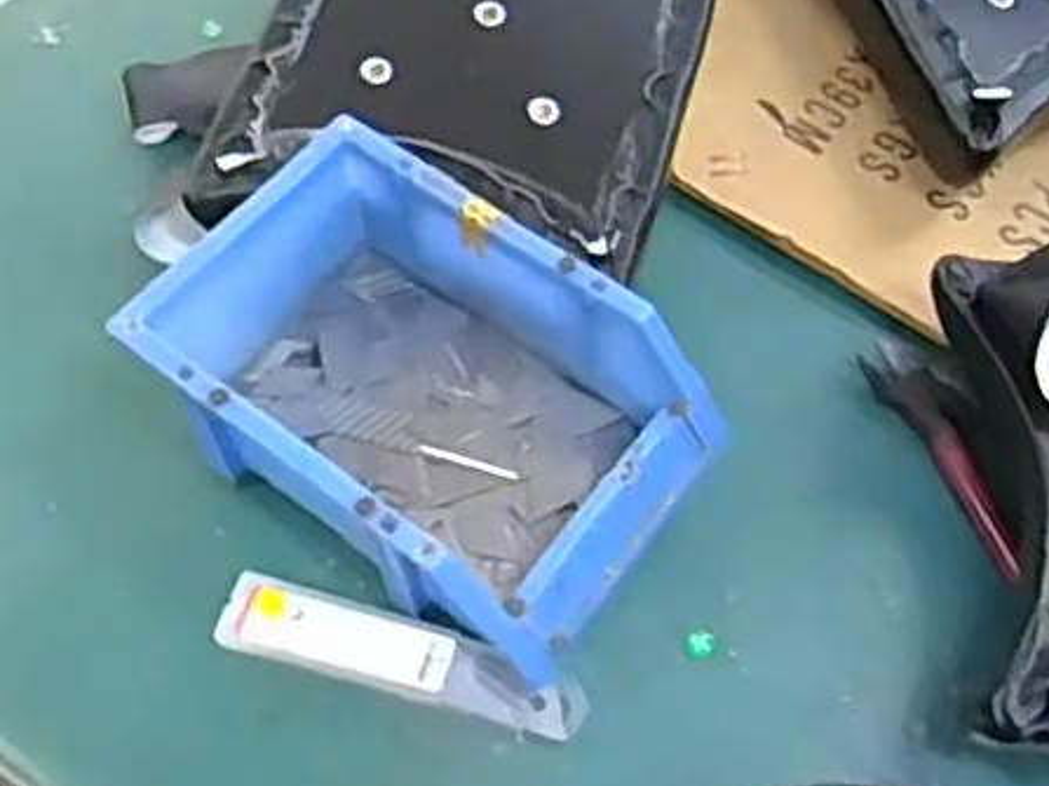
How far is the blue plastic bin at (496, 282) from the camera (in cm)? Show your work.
Opposite edges: (209, 234), (647, 546)
Actual span ≈ 19.3 cm
Span in pixels = sqrt((647 - 209)^2 + (546 - 234)^2) = 538 px
Focal length ≈ 1340 px
Depth = focal length * actual span / span in pixels = 1340 * 19.3 / 538 = 48.1 cm
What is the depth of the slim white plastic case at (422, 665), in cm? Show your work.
Opposite edges: (224, 605), (588, 710)
Actual span ≈ 13.0 cm
Span in pixels = sqrt((588 - 224)^2 + (710 - 605)^2) = 379 px
Depth = focal length * actual span / span in pixels = 1340 * 13.0 / 379 = 46.0 cm
